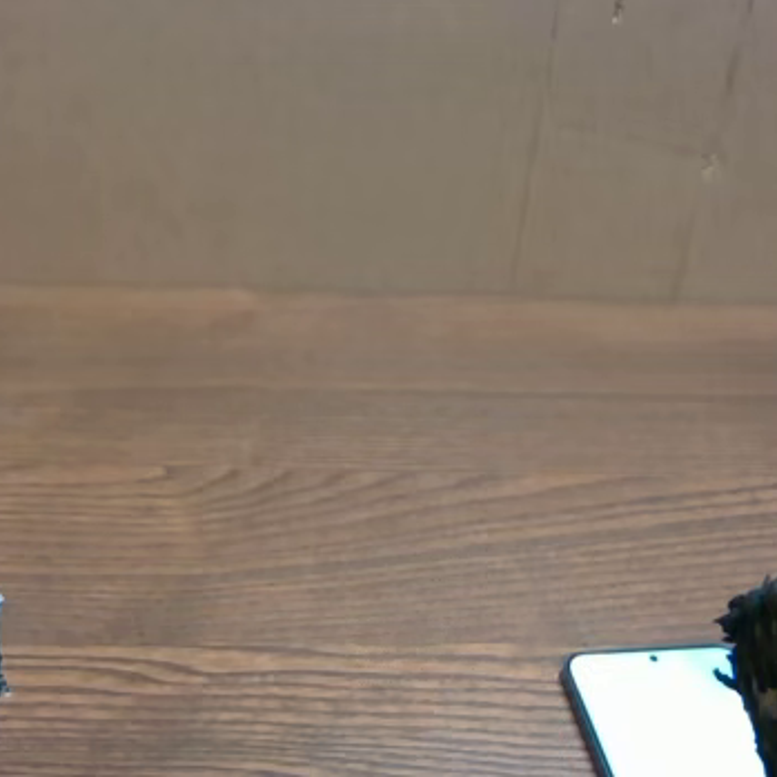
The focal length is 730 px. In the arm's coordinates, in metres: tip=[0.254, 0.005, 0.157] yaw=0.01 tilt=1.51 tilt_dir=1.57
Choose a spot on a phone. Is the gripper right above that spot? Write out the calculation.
Phone: pixel (664, 720)
Where the gripper would land: below the image
Error right in the image ≈ 0.130 m
Error up in the image ≈ 0.106 m
Image right, in the arm's axes = (cos(yaw), sin(yaw)) = (cos(0.01), sin(0.01)) = (1.000, 0.010)
Image up, in the arm's axes = (-sin(yaw), cos(yaw)) = (-0.010, 1.000)
Move = error right × image right + error up × image up = 0.130 × (1.000, 0.010) + 0.106 × (-0.010, 1.000) = (0.129, 0.107) m
New position = tip + move = (0.254, 0.005) + (0.129, 0.107) = (0.383, 0.112) m
Distance to move = √(0.129² + 0.107²) = 0.168 m
Lined up (within 0.02 m)? 0.168 ≥ 0.02, so no
